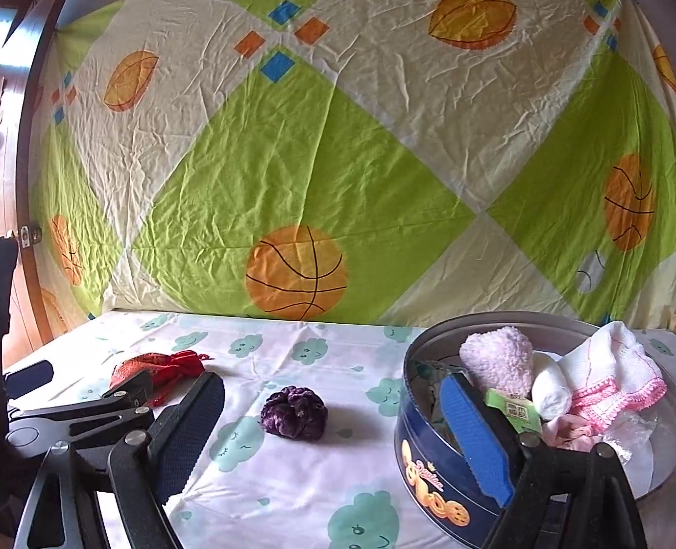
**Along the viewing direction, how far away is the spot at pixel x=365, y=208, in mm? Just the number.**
369

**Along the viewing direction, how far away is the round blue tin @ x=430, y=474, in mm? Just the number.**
139

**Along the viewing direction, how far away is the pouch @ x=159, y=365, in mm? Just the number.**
289

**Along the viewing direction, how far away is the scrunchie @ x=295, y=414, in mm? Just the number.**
215

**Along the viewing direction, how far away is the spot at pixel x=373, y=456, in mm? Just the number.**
202

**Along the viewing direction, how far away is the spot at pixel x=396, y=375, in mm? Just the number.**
314

